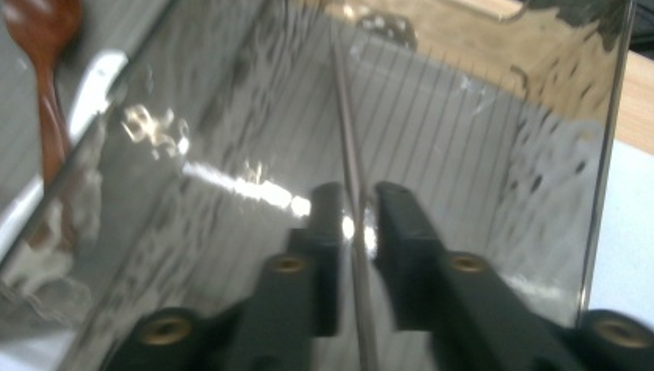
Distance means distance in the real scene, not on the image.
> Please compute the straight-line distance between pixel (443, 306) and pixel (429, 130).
About 16.2 centimeters.
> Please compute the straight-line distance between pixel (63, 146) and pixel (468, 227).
About 23.2 centimeters.
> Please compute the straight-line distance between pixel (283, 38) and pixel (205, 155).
About 7.8 centimeters.
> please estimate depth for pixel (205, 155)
It's 14.2 centimeters away.
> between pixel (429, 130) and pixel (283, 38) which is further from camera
My answer is pixel (429, 130).
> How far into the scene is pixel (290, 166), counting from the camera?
It's 20.1 centimeters away.
